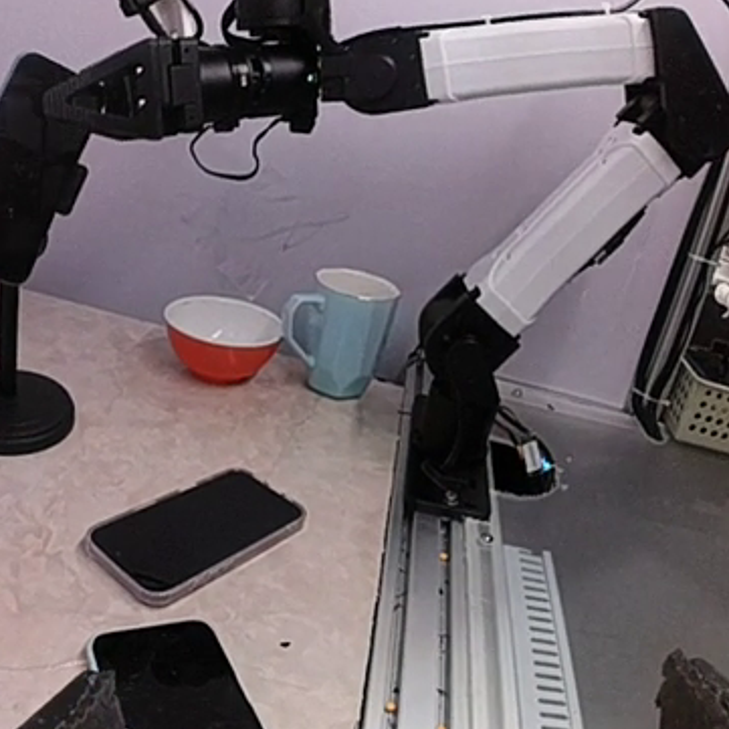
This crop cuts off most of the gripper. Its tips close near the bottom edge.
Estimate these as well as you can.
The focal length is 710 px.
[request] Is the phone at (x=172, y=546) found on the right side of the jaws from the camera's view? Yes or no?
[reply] no
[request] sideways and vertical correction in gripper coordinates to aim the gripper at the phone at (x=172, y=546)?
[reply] left by 5.3 inches / down by 8.2 inches
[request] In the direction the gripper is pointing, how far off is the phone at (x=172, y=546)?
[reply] around 10.6 inches
